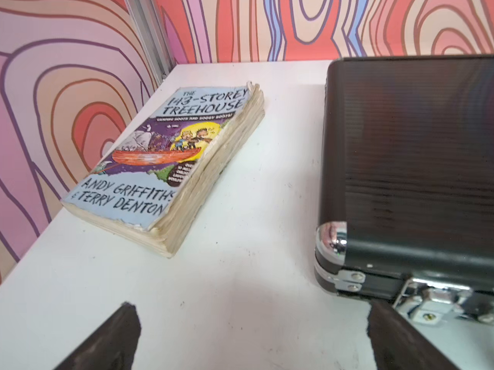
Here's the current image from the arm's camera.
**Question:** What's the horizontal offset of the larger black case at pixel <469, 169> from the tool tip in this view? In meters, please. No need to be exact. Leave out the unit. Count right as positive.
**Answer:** 0.13

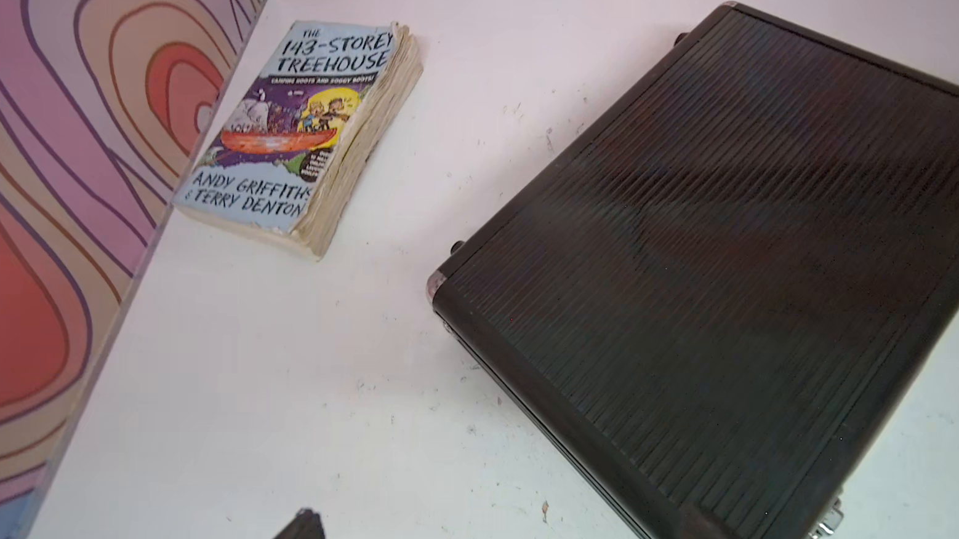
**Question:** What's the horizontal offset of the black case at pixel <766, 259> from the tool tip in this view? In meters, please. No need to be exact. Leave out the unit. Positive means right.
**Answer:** 0.14

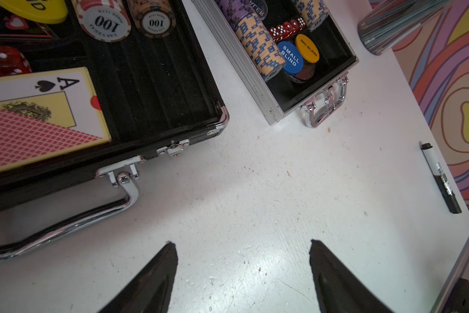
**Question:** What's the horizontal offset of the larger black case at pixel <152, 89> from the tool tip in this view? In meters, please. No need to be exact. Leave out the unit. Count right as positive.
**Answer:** -0.09

